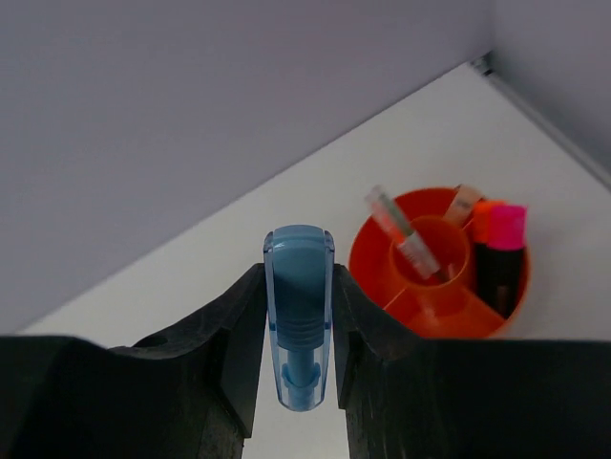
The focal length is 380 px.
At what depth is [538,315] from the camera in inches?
13.89

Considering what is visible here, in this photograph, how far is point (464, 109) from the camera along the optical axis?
48.8 centimetres

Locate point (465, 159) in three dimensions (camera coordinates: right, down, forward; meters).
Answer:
(0.185, -0.082, 0.456)

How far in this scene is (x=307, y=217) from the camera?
0.507m

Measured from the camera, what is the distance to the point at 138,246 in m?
0.578

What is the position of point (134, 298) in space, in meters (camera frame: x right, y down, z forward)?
(-0.272, 0.109, 0.564)

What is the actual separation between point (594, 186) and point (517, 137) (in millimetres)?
100

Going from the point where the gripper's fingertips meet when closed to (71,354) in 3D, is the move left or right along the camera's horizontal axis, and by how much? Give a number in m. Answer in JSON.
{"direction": "left", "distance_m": 0.016}

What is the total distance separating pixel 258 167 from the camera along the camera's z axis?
539mm

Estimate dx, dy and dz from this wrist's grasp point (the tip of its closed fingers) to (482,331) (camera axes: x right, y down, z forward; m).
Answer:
(0.139, 0.063, 0.146)

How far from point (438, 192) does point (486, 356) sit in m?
0.331

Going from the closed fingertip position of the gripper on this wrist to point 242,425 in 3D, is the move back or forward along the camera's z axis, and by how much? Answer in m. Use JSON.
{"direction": "back", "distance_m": 0.058}

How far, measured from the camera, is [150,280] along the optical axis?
0.568 meters

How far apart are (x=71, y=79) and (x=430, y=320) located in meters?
0.412

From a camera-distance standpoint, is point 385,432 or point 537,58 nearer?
point 385,432

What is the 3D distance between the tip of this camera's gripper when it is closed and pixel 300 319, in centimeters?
1.8

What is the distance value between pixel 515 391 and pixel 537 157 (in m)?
0.468

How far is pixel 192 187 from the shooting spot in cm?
52.5

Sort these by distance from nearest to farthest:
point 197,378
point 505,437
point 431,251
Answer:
point 505,437, point 197,378, point 431,251

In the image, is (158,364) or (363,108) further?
(363,108)

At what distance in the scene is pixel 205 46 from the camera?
38.4 cm

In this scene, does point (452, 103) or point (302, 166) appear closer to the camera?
point (452, 103)

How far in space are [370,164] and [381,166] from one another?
15 millimetres

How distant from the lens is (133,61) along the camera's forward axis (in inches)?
14.61

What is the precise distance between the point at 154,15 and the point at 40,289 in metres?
0.464

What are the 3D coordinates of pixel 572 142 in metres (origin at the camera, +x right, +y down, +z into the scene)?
(0.308, -0.101, 0.441)

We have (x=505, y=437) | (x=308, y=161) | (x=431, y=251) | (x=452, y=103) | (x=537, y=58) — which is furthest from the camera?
(x=308, y=161)
